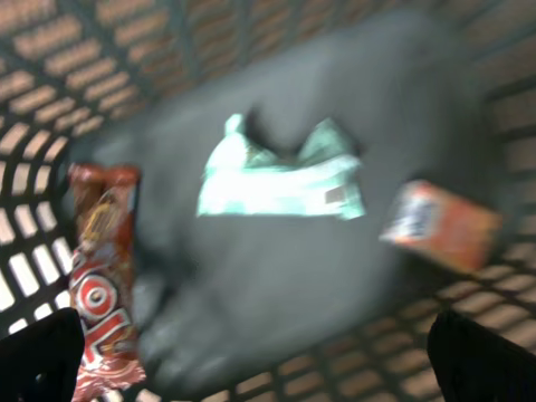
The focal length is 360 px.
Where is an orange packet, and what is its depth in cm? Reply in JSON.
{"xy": [442, 227], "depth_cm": 28.1}
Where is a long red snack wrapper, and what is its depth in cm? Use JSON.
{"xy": [102, 274], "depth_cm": 24.7}
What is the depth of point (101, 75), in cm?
20.0
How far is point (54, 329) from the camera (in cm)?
8.3
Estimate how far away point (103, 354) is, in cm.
20.3
